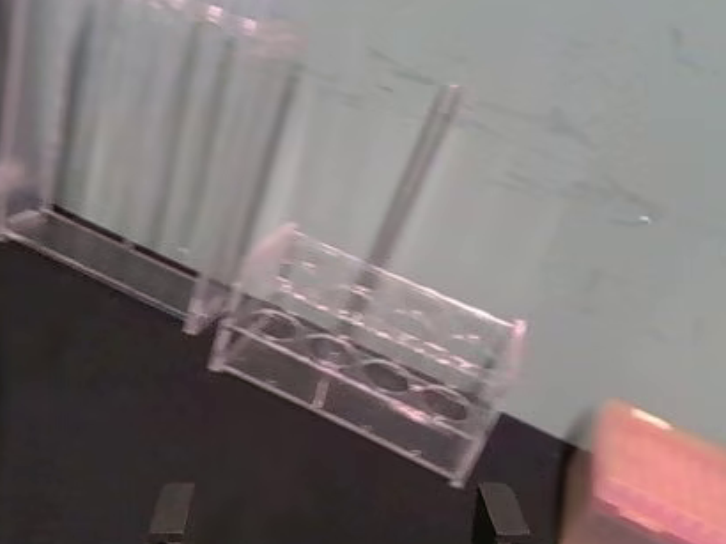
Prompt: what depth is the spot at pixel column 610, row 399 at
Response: 0.436 m or so.

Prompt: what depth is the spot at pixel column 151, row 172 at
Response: 0.474 m or so.

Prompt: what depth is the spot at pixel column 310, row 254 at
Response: 0.448 m or so.

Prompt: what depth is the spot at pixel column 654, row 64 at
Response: 0.368 m or so.

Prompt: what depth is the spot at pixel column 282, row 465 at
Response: 0.350 m or so.

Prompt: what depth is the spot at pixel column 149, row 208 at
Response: 0.484 m or so.

